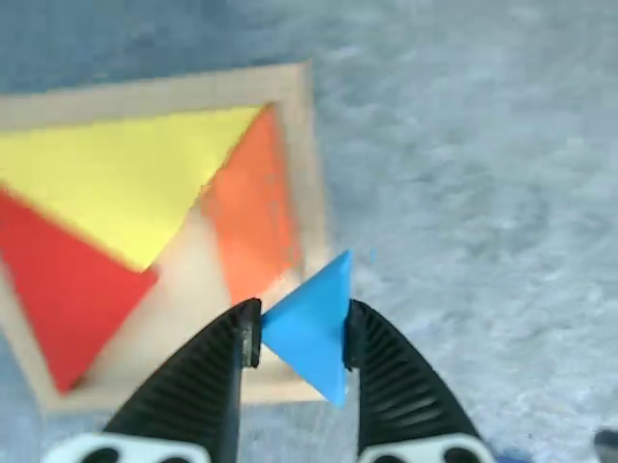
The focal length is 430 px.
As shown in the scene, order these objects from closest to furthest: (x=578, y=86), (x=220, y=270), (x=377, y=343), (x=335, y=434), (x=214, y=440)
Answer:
(x=214, y=440)
(x=377, y=343)
(x=578, y=86)
(x=220, y=270)
(x=335, y=434)

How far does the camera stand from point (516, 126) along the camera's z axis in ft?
0.432

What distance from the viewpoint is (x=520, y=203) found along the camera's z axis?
14.1cm

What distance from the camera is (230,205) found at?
5.30 inches

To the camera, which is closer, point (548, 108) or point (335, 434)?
point (548, 108)

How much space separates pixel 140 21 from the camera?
0.124m

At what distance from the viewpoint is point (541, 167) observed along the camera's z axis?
136 millimetres

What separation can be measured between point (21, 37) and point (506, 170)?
0.151 metres

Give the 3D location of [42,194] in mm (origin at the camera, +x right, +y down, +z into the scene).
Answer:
(-86, -12, 135)

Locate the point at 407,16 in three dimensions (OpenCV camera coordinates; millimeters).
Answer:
(24, -60, 122)

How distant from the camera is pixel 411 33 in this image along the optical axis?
123 millimetres

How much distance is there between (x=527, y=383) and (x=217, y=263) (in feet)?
0.419

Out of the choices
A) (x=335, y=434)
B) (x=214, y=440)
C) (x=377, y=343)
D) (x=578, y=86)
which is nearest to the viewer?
(x=214, y=440)

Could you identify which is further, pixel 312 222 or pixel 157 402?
pixel 312 222

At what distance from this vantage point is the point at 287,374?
16.9 cm

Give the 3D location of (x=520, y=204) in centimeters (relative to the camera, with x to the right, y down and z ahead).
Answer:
(6.5, -0.9, 14.2)

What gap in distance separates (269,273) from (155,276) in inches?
1.60

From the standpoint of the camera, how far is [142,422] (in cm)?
7.9

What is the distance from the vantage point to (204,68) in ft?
0.420

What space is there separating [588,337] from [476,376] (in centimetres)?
4.3

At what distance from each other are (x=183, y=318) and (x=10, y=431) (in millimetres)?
106

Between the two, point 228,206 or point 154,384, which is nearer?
point 154,384

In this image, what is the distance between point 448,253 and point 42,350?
0.152 meters
